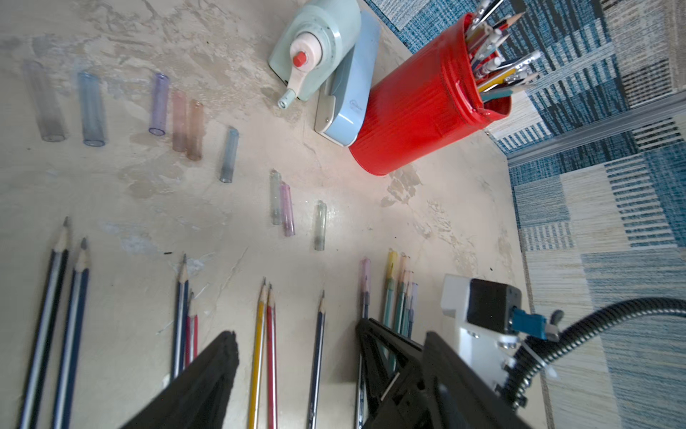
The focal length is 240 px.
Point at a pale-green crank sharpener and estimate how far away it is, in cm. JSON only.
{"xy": [322, 40], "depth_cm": 21.2}
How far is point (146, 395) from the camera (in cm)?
15.1
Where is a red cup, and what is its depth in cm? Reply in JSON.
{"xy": [419, 122], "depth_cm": 24.8}
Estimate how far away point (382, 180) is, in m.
0.348
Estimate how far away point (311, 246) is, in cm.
24.9
